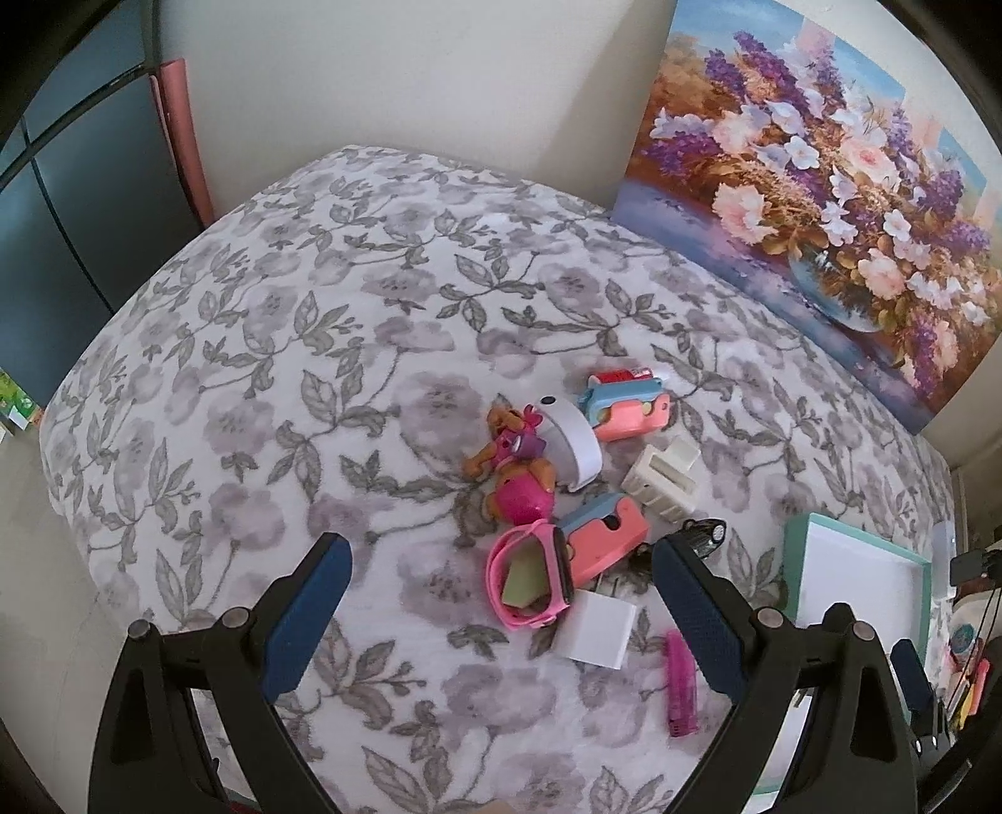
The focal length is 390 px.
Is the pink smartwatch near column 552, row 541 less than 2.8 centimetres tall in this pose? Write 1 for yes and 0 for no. 0
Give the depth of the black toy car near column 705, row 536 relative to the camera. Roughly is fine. 22 centimetres
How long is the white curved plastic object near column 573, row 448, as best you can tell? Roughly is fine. 6 centimetres
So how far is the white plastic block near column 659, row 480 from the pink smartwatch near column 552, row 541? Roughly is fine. 9 centimetres
